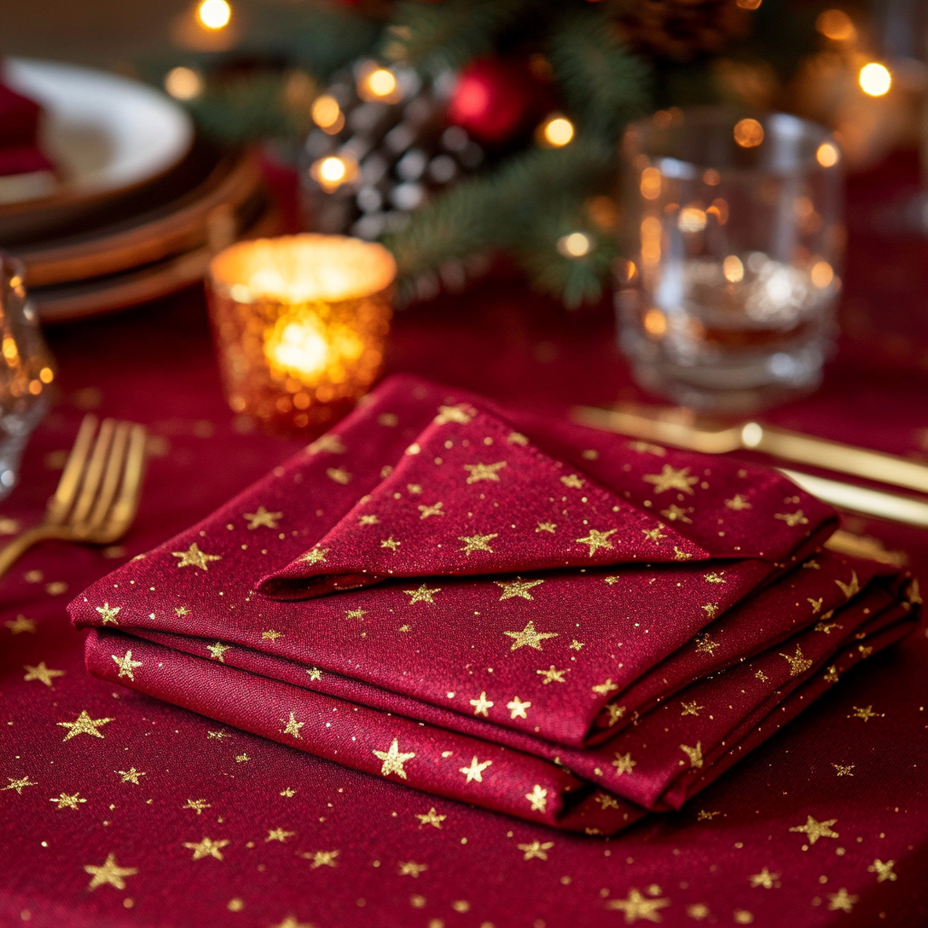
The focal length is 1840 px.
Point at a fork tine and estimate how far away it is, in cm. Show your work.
Pixel: (72, 472)
Edges: (53, 524), (92, 414)
Apparent size = √((92 − 53)² + (524 − 414)²) = 117 px
Actual size ≈ 3.6 cm
Depth = focal length × actual size ÷ apparent size = 1840 × 3.6 ÷ 117 = 56.6 cm
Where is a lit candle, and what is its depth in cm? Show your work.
Pixel: (301, 323)
Edges: (262, 419), (336, 236)
Apparent size = √((336 − 262)² + (419 − 236)²) = 197 px
Actual size ≈ 6.3 cm
Depth = focal length × actual size ÷ apparent size = 1840 × 6.3 ÷ 197 = 58.8 cm
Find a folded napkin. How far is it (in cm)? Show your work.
Pixel: (499, 612)
Edges: (77, 598), (909, 624)
Apparent size = √((909 − 77)² + (624 − 598)²) = 832 px
Actual size ≈ 20.4 cm
Depth = focal length × actual size ÷ apparent size = 1840 × 20.4 ÷ 832 = 45.1 cm
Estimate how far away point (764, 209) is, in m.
0.592
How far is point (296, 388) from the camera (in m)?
0.592
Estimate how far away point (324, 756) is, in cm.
44.4
